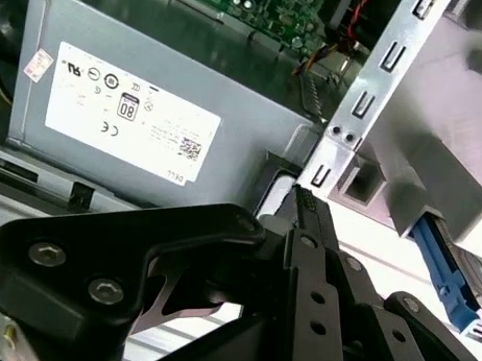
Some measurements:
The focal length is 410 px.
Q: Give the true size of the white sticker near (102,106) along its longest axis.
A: 7.7 centimetres
